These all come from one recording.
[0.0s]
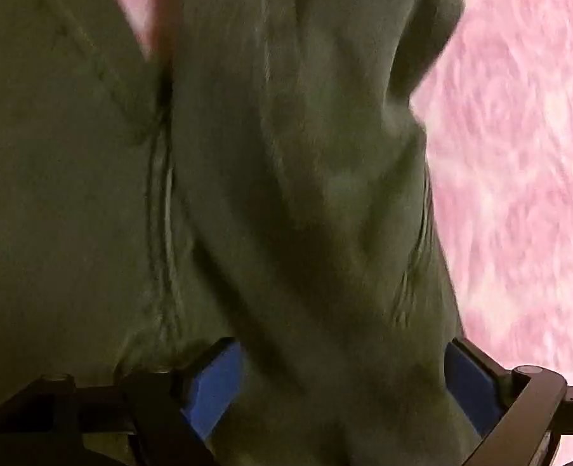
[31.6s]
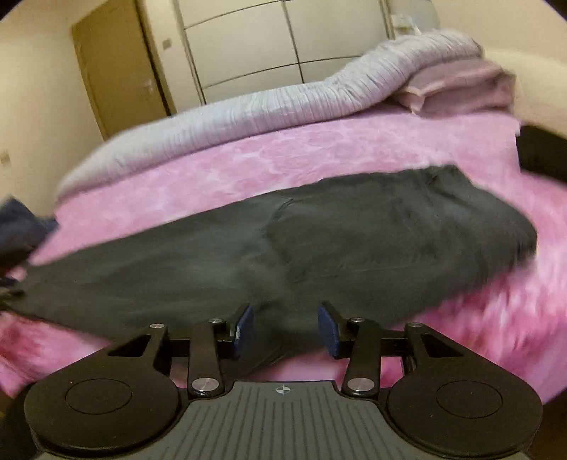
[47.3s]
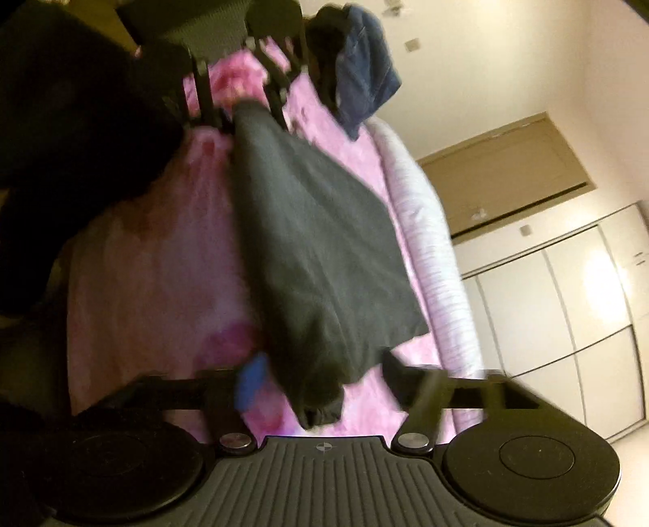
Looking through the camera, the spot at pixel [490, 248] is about 2292mm away.
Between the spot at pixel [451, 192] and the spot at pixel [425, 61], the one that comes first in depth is the spot at pixel [425, 61].
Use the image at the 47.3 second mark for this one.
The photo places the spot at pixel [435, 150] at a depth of 2729mm.
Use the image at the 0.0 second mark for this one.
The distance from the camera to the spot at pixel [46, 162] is 141mm.
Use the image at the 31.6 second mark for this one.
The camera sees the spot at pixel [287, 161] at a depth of 504mm.
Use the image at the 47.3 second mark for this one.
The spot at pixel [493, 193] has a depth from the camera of 2366mm.
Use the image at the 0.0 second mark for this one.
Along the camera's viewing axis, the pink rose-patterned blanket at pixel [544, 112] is 289mm out.
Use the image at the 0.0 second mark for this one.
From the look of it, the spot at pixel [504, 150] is 272mm from the camera.
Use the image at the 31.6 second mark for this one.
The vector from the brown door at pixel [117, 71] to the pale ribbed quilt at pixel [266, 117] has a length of 2424mm.
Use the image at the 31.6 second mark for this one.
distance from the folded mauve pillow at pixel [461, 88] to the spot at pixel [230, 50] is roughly 2041mm
